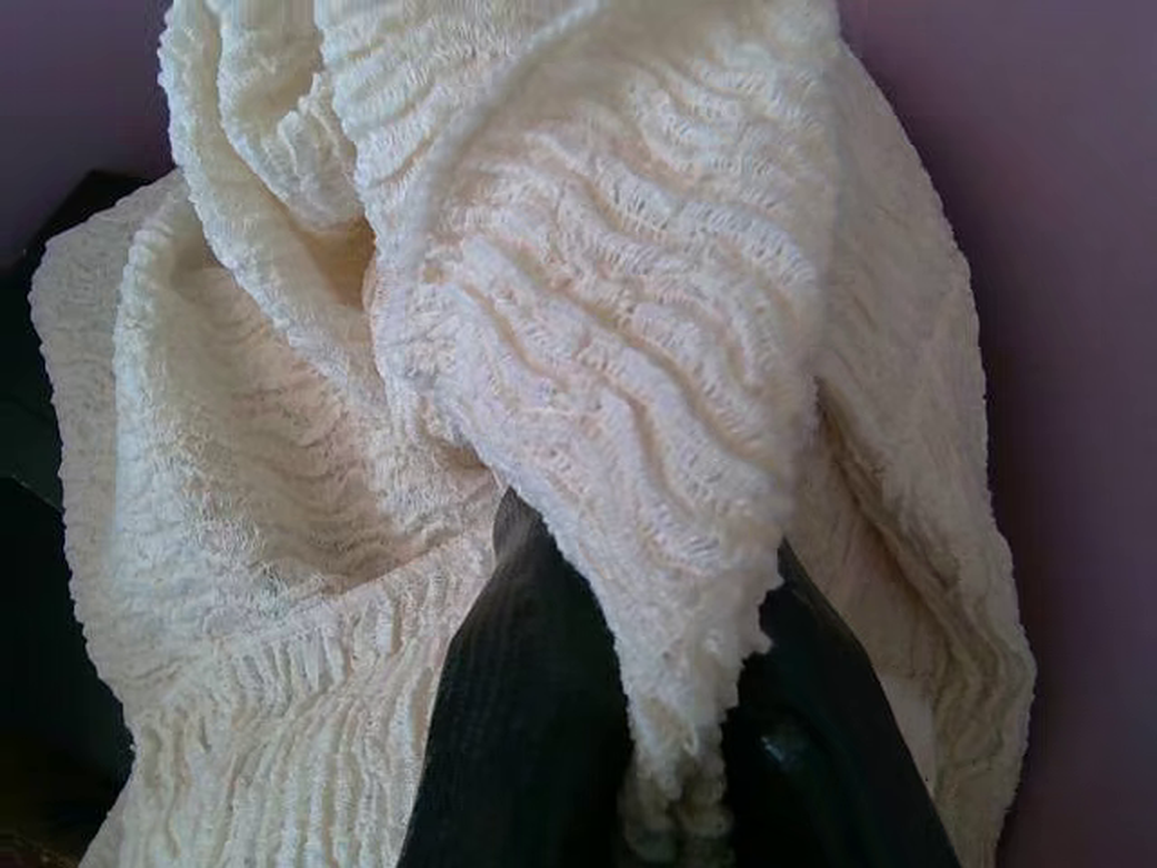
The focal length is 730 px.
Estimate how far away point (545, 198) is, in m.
0.07
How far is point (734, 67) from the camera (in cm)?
7.0
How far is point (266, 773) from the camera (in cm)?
9.2
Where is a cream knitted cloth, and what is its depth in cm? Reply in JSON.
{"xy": [564, 252], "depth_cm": 6.7}
